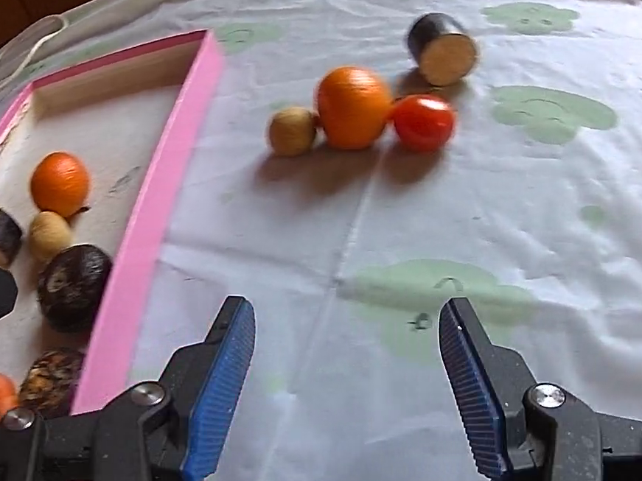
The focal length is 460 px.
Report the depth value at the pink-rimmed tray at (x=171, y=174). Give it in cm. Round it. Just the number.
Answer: 22
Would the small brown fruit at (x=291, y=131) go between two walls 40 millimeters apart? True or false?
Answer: true
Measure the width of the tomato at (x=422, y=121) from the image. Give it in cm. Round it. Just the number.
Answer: 3
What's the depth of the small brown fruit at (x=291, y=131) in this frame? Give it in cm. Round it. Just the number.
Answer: 22
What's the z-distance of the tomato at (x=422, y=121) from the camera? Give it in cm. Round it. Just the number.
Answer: 21
